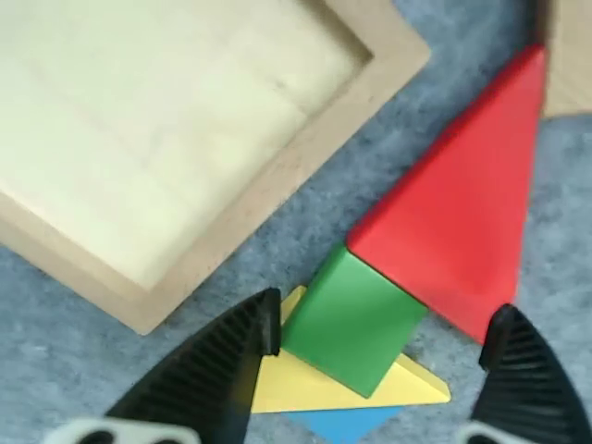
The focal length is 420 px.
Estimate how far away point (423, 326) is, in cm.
14.2
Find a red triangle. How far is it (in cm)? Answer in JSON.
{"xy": [462, 213], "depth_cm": 11.1}
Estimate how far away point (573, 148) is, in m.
0.112
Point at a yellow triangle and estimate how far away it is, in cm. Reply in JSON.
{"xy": [305, 388], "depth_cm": 14.3}
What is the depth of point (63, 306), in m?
0.144
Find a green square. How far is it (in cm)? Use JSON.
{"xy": [356, 319], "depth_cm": 12.3}
